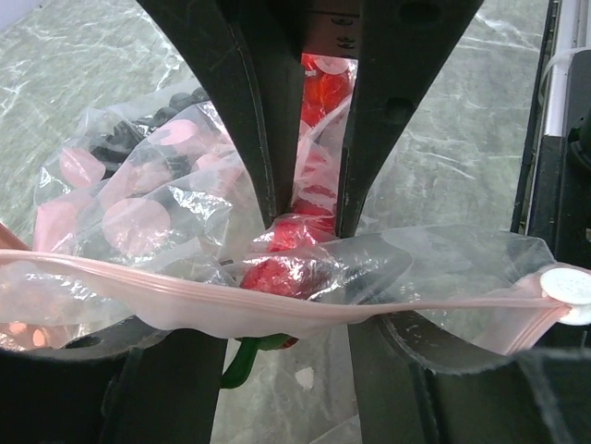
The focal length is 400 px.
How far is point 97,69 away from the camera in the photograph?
1.436ft

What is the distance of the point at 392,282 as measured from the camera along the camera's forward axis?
116 millimetres

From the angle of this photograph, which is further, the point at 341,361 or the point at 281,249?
the point at 341,361

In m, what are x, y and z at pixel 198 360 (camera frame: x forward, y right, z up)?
(0.100, -0.024, -0.034)

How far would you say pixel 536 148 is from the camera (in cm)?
23.3

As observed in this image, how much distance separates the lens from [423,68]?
0.09 m

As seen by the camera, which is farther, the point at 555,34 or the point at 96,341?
the point at 555,34

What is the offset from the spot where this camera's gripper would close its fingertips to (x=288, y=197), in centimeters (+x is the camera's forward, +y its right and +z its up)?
(0.5, -0.1, 2.8)

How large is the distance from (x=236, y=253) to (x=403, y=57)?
0.08 m

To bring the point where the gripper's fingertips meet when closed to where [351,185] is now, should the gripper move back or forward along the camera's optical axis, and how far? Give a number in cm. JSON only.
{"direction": "back", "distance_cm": 2.1}

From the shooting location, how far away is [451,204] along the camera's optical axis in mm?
221

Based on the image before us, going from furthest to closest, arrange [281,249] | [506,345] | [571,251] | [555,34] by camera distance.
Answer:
[555,34] → [571,251] → [281,249] → [506,345]

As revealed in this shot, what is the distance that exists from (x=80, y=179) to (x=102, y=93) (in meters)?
0.22

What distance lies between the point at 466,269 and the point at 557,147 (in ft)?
0.53

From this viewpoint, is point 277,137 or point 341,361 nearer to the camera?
point 277,137

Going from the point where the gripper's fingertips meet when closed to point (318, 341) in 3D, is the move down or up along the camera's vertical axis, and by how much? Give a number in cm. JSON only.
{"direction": "down", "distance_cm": 3.9}

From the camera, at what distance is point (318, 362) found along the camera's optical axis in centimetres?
18.4

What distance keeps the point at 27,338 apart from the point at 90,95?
1.002ft

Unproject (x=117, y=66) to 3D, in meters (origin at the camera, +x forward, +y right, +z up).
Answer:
(0.431, -0.190, 0.167)

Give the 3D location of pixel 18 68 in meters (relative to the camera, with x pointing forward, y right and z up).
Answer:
(0.490, -0.337, 0.185)

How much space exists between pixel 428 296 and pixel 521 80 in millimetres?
237

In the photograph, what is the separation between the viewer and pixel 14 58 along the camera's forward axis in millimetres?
512

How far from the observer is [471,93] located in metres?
0.28

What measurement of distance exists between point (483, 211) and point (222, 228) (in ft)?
0.48

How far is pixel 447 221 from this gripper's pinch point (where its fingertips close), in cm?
10.9

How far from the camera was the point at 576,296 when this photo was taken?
107 millimetres

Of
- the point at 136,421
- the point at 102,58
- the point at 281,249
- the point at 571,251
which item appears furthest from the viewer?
the point at 102,58
